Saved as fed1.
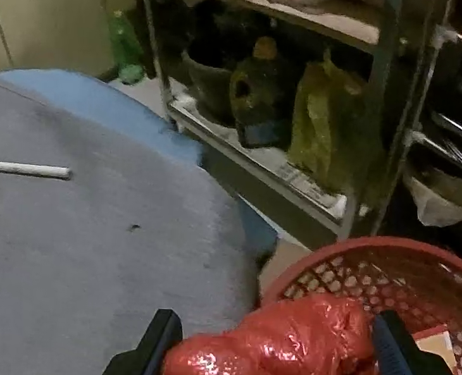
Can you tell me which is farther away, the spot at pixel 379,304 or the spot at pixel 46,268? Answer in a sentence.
My answer is the spot at pixel 379,304.
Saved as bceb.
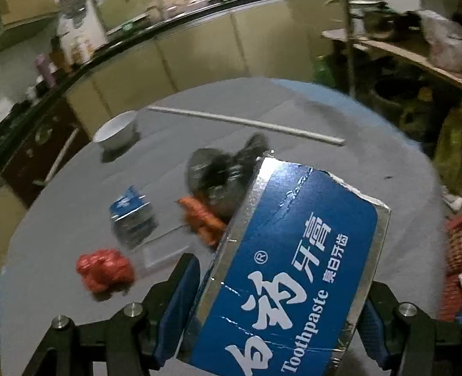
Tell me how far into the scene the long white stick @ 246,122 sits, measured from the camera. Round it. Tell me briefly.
48 cm from the camera.
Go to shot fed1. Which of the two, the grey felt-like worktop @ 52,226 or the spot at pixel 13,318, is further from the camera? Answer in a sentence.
The farther one is the grey felt-like worktop @ 52,226.
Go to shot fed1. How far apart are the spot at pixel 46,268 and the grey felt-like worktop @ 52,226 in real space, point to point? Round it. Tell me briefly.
Estimated: 4 cm.
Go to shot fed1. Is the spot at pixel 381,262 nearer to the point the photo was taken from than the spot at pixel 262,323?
No.
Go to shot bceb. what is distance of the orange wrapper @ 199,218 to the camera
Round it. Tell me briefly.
Roughly 32 cm.
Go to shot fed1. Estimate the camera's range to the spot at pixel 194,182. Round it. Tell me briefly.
About 29 cm from the camera.
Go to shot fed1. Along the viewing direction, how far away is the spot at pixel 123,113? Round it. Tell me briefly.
About 38 cm from the camera.
